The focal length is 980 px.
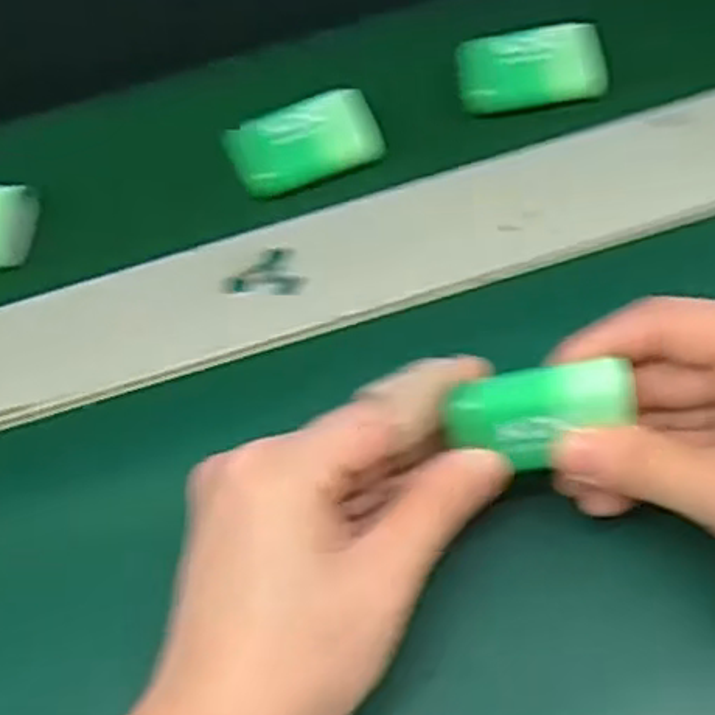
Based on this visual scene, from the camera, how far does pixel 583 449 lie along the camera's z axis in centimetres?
27.1

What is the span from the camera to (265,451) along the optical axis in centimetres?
25.4

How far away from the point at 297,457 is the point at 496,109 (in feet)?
0.680

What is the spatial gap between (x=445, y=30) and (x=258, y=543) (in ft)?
1.126

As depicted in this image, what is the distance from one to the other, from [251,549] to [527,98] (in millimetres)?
234

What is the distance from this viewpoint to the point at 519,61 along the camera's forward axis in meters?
0.398

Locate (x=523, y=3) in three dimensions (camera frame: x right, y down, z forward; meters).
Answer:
(0.087, -0.183, 0.519)

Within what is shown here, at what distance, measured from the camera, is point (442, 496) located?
26.7 centimetres

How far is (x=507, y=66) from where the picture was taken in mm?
399

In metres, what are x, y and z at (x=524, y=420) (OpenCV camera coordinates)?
(0.049, 0.018, 0.279)

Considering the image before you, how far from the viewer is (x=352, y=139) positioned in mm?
395

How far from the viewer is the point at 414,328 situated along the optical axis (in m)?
0.381

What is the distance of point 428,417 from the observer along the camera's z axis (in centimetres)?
27.5

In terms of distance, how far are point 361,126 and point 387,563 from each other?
0.204 m

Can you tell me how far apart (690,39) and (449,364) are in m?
0.303

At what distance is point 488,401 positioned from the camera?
0.910ft

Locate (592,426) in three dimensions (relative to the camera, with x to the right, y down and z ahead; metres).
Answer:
(0.067, 0.020, 0.273)
